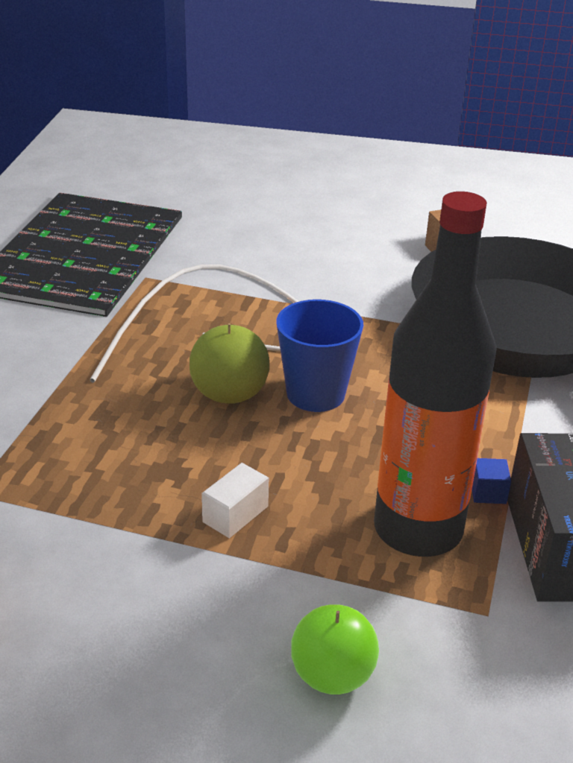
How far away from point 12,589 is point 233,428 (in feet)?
0.860

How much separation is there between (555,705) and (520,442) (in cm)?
22.0

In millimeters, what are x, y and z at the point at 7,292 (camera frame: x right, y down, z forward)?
(-306, -98, 1145)

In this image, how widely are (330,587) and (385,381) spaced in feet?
0.932

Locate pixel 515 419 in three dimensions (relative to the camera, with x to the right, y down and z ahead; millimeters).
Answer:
(220, 37, 1001)

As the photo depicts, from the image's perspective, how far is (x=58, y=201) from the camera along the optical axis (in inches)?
52.09

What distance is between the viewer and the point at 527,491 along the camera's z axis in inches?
33.15

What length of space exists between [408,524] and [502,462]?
0.405 ft

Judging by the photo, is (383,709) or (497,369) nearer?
(383,709)

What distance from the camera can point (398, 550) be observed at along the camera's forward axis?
0.855 metres

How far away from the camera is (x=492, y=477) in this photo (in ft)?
2.917

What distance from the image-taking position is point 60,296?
3.740 feet

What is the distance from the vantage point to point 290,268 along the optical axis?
122.2cm

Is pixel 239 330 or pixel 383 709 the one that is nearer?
pixel 383 709

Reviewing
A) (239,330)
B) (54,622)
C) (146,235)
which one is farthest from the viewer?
(146,235)

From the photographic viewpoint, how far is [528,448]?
0.849 m

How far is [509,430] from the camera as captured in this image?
987 mm
